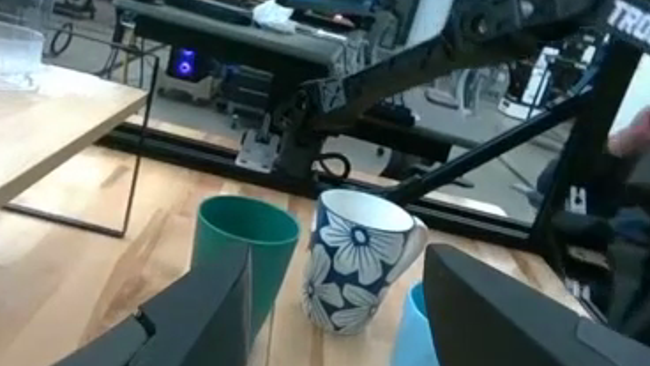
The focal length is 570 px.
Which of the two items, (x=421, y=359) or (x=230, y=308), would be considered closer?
(x=230, y=308)

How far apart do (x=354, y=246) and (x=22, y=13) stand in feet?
1.013

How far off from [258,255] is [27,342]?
0.538ft

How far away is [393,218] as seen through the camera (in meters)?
0.511

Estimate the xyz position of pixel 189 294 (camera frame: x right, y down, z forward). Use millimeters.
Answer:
(-19, 16, 81)

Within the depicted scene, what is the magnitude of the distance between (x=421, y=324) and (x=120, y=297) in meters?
0.232

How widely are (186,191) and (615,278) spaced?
0.467 metres

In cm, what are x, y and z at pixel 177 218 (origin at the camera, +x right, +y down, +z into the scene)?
(-16.0, 3.8, 60.9)

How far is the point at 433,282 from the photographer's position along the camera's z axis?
0.100 metres

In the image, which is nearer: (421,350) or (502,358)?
(502,358)

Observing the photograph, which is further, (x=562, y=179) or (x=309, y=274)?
(x=562, y=179)

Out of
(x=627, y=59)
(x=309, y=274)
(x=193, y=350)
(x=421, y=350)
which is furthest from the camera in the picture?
(x=627, y=59)

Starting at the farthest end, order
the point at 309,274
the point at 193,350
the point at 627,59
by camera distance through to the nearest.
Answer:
the point at 627,59 → the point at 309,274 → the point at 193,350

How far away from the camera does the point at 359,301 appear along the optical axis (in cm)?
49.3

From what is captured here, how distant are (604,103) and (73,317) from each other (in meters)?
0.682

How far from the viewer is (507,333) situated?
75mm

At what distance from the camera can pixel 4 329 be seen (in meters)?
0.374

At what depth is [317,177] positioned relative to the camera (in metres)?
0.821

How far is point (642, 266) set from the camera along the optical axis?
1.247 ft

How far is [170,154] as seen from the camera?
2.504 ft

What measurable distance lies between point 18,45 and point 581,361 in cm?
43.0

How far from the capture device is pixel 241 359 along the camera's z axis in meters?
0.092

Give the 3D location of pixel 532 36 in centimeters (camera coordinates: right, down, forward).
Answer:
(20.1, -14.4, 56.8)
